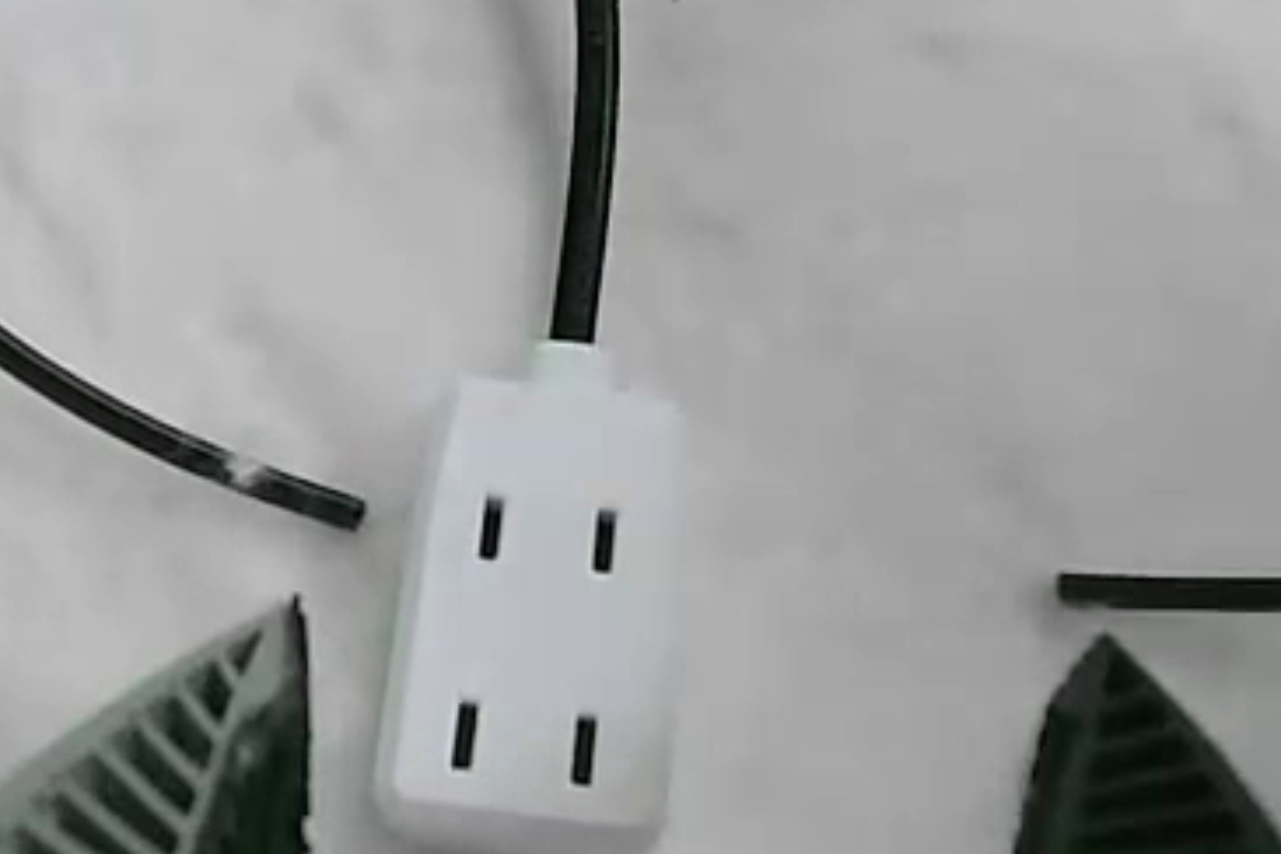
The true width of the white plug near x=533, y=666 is 2.7 cm.
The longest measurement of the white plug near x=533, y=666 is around 5.7 cm.
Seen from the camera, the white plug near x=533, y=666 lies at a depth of 16.1 cm.
